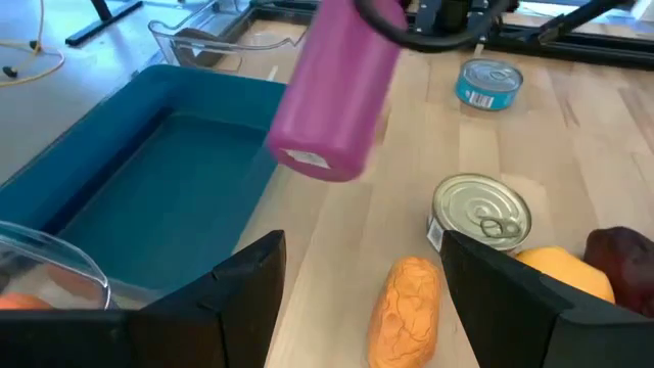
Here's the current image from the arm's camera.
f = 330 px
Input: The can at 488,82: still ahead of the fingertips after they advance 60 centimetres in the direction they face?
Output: No.
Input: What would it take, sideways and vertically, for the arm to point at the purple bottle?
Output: 1.6 centimetres left / 1.2 centimetres up.
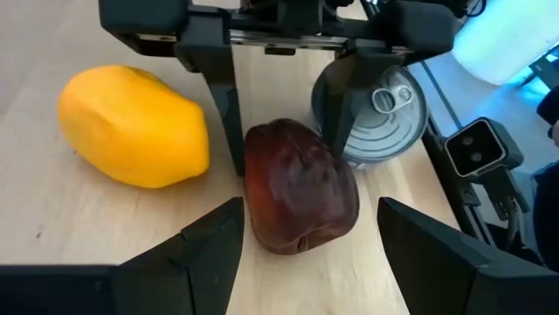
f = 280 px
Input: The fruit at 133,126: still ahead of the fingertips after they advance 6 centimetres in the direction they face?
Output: No.
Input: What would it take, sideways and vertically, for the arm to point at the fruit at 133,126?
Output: 8.7 centimetres left / 2.2 centimetres up.
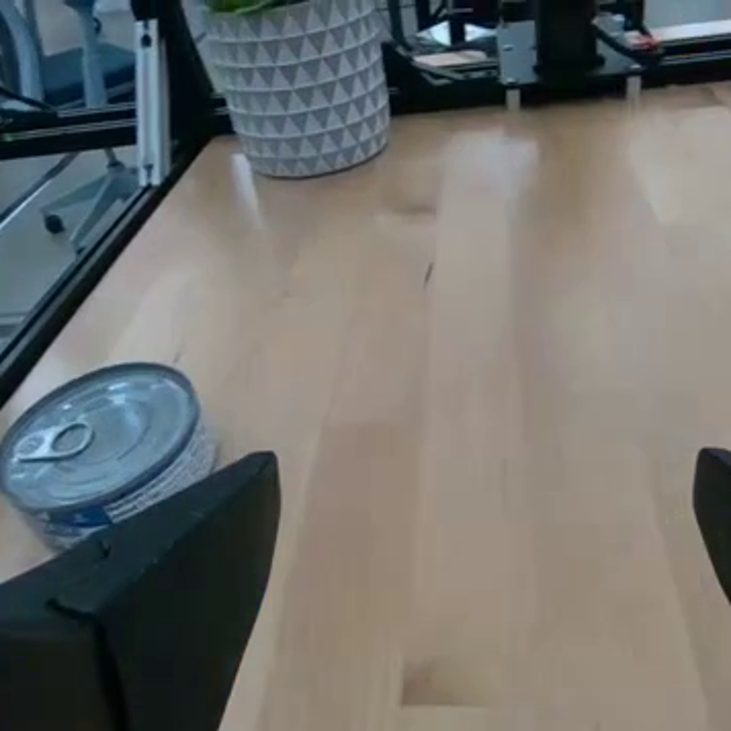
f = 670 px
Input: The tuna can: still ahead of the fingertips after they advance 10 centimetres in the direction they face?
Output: Yes.
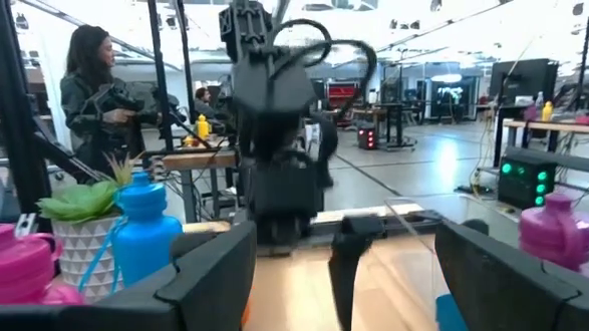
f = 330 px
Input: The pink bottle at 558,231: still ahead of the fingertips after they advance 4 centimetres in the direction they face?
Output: Yes.
